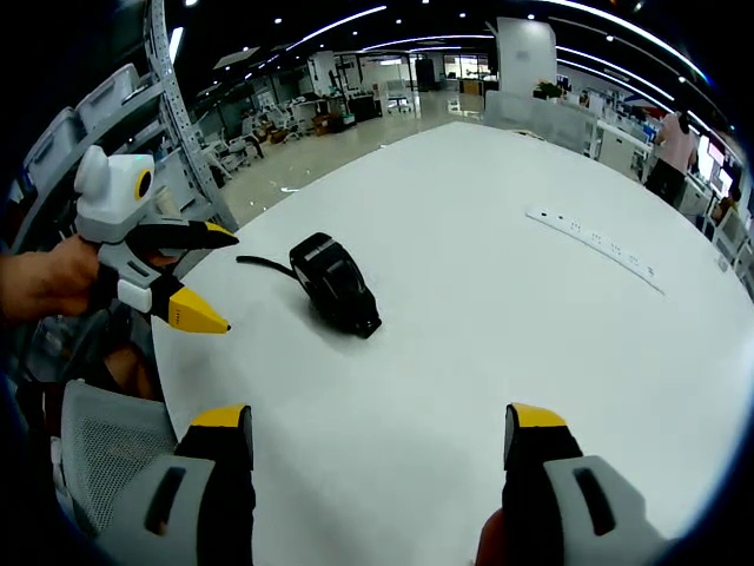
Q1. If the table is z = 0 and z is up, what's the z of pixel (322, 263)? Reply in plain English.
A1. Measured up from the table, pixel (322, 263) is at 7.8 centimetres.

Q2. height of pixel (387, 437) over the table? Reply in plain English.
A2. Relative to the table, the height of pixel (387, 437) is 0.0 centimetres.

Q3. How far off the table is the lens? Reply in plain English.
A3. The lens's height over the table is 21.4 centimetres.

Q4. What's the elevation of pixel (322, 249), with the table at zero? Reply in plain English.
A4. Measured up from the table, pixel (322, 249) is at 8.2 centimetres.

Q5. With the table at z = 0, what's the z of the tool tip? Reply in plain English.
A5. The tool tip's height over the table is 7.9 centimetres.

